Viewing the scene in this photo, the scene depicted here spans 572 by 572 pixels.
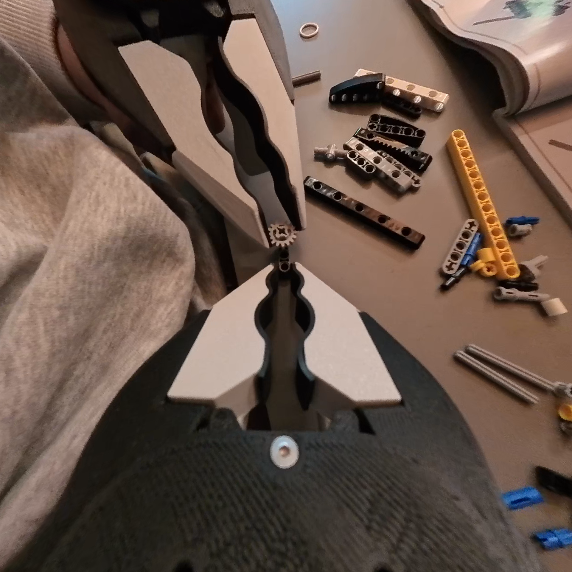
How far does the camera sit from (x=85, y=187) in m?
0.096

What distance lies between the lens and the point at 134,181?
10.3cm

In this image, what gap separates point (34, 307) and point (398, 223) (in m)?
0.174

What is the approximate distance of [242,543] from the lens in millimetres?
39

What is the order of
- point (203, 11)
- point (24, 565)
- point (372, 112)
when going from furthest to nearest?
1. point (372, 112)
2. point (203, 11)
3. point (24, 565)

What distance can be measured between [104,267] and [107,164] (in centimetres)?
4.6

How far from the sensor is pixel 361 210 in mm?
153

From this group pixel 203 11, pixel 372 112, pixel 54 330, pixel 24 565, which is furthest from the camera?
pixel 372 112

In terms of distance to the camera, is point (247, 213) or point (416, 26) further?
point (416, 26)

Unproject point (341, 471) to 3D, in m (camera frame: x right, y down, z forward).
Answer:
(0.011, 0.036, 0.047)

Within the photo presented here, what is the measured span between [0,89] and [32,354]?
127 mm

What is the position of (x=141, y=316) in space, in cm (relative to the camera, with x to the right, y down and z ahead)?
(-6.3, 1.3, 10.5)

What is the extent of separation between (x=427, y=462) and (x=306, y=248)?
0.413 feet

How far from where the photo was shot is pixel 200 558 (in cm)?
3.7

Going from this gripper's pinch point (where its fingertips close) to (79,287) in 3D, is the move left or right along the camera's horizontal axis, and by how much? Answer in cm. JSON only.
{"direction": "left", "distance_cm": 7.5}

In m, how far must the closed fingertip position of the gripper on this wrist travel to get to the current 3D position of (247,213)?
0.041

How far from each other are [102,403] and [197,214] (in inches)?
5.01

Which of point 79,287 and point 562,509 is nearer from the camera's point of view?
point 79,287

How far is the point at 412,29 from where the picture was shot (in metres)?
0.198

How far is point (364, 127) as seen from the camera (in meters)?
0.179

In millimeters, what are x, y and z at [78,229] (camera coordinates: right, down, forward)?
(-77, -21, 89)

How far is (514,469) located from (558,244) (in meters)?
0.125

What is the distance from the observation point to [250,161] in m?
0.159

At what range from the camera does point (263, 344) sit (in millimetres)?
79

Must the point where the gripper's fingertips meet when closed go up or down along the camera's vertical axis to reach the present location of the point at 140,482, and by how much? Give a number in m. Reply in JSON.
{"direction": "down", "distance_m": 0.052}

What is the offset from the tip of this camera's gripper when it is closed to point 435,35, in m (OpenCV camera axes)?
(0.120, -0.187, 0.040)

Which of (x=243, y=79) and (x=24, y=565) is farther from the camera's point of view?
(x=243, y=79)
